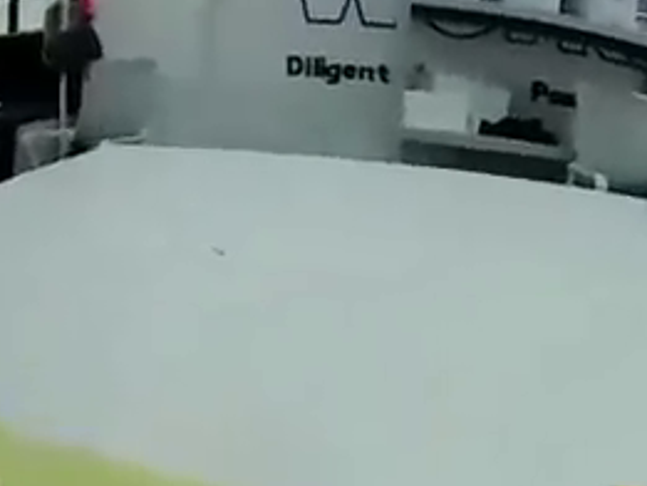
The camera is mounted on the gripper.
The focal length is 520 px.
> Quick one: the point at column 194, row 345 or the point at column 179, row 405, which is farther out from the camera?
The point at column 194, row 345
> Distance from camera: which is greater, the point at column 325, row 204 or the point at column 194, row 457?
The point at column 325, row 204
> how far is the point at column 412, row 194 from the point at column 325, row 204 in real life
~170 mm
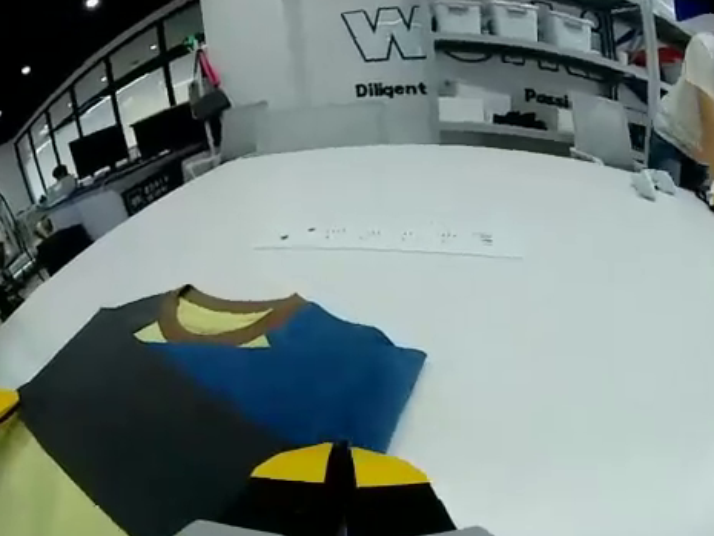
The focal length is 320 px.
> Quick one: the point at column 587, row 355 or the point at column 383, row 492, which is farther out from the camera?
The point at column 587, row 355
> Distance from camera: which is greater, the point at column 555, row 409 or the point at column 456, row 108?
The point at column 456, row 108
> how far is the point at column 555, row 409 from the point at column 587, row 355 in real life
~59 mm
